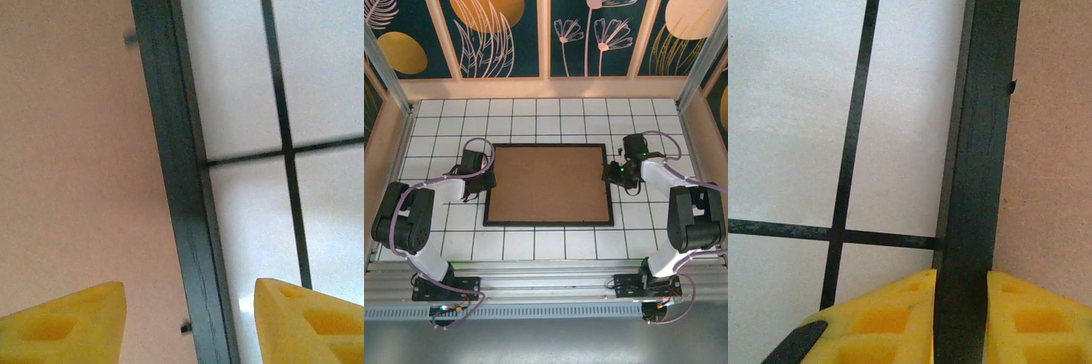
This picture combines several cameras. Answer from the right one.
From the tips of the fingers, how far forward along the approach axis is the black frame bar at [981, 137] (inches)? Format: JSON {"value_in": 0.9}
